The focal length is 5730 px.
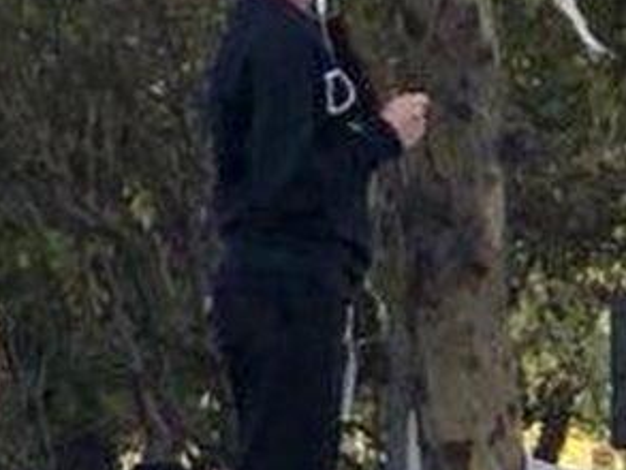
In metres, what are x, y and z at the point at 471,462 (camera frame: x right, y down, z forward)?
(0.53, 0.76, 19.25)

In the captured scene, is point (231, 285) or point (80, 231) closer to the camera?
point (231, 285)

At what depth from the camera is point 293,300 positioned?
395 inches

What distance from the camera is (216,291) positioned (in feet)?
33.5

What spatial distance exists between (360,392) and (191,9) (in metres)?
4.63

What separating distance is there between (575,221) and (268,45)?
20.0 m

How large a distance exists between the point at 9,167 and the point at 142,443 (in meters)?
6.40

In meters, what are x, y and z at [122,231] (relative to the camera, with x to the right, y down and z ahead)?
(-1.11, -0.02, 33.62)

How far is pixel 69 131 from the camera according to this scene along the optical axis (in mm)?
33430

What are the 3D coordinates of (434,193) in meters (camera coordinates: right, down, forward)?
(0.40, -0.14, 19.04)

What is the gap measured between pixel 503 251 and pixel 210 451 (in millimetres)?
13999

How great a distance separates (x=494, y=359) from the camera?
19.2 m

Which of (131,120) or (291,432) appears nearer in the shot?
(291,432)

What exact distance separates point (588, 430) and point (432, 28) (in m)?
31.6

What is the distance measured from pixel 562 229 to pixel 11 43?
3.52m

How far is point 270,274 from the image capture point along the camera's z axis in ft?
32.9

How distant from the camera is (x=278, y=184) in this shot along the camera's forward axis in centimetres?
992

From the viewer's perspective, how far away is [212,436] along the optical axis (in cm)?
3446

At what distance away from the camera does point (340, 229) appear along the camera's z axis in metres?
10.0

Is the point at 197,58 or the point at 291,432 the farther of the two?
the point at 197,58

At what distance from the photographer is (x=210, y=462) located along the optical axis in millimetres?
32964
